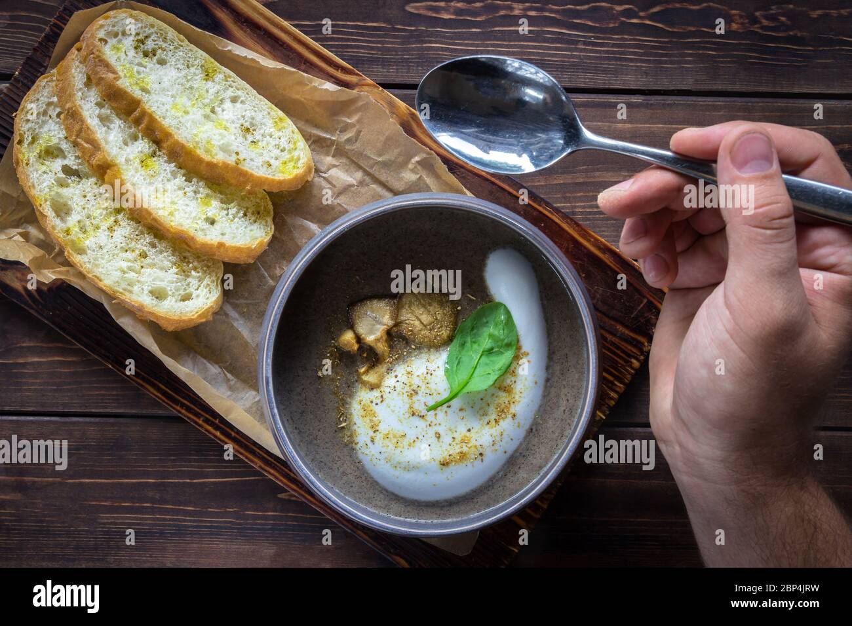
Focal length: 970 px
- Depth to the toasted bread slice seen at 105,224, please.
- ~42.2 cm
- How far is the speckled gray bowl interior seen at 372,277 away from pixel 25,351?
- ~16.4 cm
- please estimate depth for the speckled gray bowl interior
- ~42.8 cm
